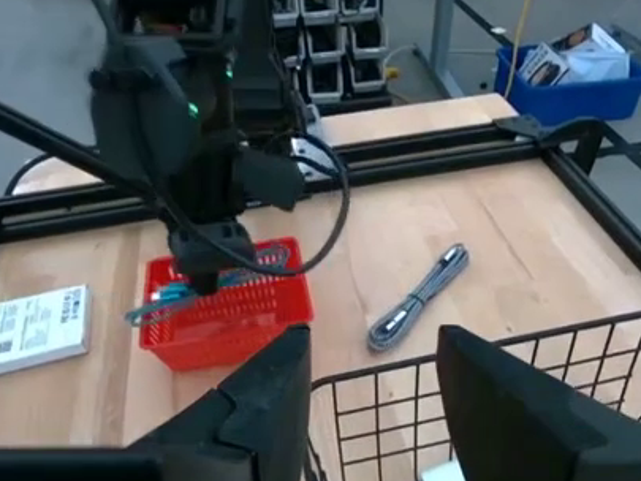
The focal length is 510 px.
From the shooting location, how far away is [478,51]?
9.525 feet

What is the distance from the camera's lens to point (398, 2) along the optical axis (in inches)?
137.95

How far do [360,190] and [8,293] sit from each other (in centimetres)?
42.9

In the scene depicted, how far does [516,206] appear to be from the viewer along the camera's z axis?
0.628 meters

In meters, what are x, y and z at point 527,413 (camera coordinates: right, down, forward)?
(0.027, 0.023, 0.067)

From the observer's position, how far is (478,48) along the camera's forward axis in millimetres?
2941

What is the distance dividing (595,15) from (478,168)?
3058 mm

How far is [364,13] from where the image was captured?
213.1 cm

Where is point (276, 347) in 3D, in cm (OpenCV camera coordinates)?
(-0.8, 1.9, 9.2)

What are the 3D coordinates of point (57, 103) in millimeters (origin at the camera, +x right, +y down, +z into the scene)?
(-1374, -714, 2704)

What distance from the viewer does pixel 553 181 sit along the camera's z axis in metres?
0.660

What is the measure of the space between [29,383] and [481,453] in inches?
20.08

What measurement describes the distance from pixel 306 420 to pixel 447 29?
276.9 centimetres

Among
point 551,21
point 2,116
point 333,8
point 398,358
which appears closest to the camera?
point 398,358

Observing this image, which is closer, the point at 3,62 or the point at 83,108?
the point at 83,108

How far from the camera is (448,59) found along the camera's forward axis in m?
2.849

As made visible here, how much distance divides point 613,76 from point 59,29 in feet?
11.079

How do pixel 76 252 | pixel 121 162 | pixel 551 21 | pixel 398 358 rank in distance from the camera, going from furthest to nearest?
pixel 551 21
pixel 76 252
pixel 398 358
pixel 121 162

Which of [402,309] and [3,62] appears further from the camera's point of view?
[3,62]

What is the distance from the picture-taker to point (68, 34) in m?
3.431

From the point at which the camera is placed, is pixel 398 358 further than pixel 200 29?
Yes

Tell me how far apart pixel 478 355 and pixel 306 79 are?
236.3 centimetres

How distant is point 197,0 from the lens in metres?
0.333
